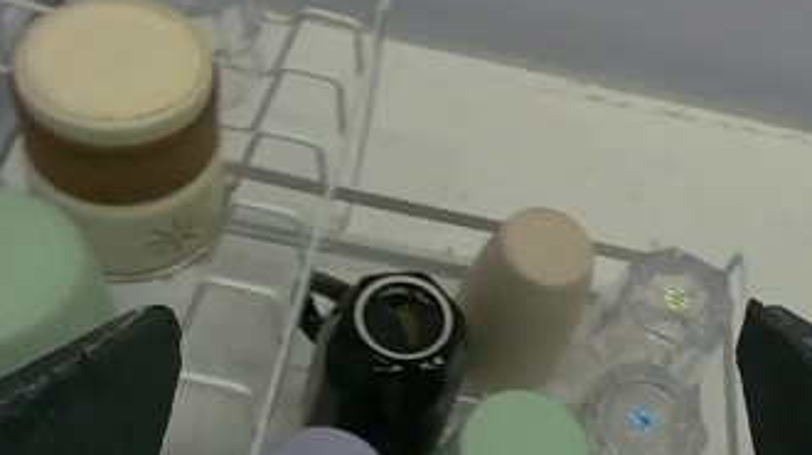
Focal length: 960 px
Viewing this photo on a small screen that starts at the top and scrolls down, which of the black mug or the beige cup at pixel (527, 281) comes into view first?

the beige cup

Seen from the camera, does reaching the black mug from its right put the hand between the beige cup and the black mug?

yes

Sweeping upward from the bottom border of the picture, would the beige cup be reached before the black mug?

no

Suppose the picture is spun 180°: on which side of the black mug does the beige cup land, left or right?

left

